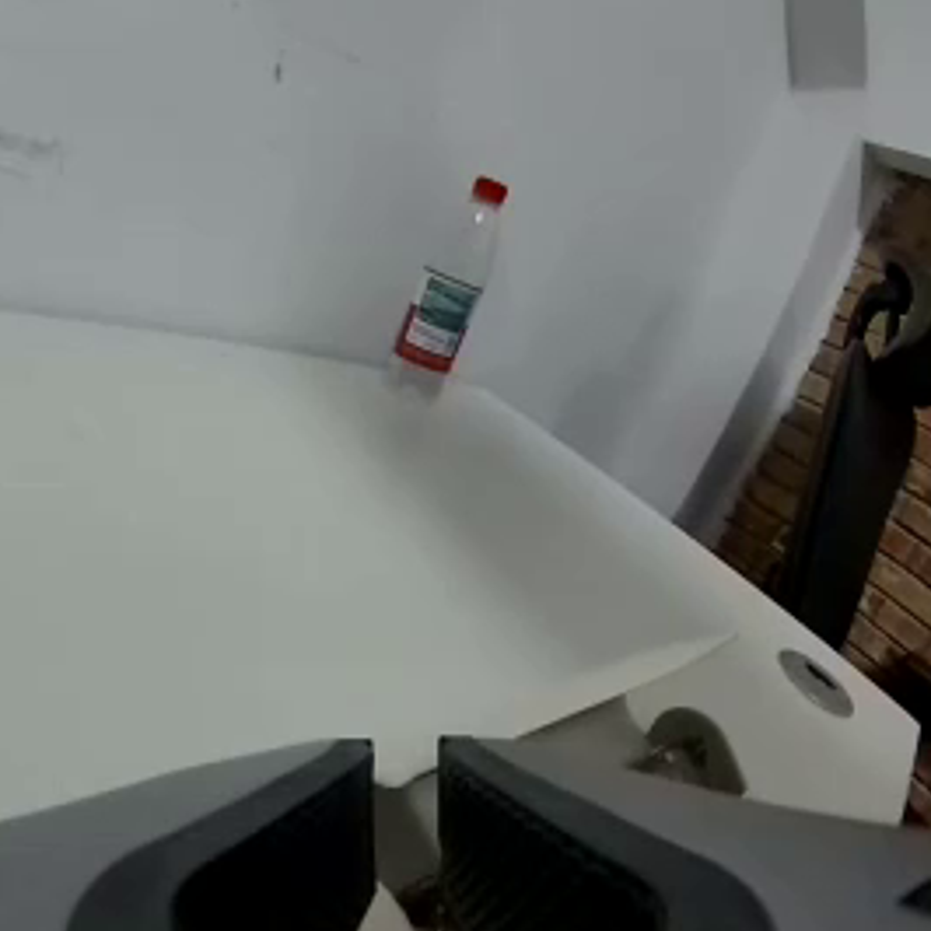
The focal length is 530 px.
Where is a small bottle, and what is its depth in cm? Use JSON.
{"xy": [453, 285], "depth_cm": 50.1}
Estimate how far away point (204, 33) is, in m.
0.36
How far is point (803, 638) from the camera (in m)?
0.37
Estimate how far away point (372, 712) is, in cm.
19.3
